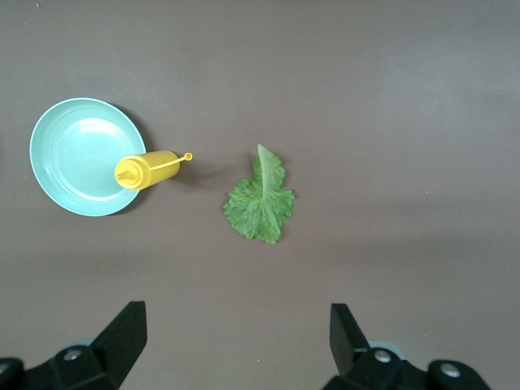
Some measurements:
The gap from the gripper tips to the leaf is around 0.387 metres.
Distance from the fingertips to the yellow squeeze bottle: 0.292 metres.
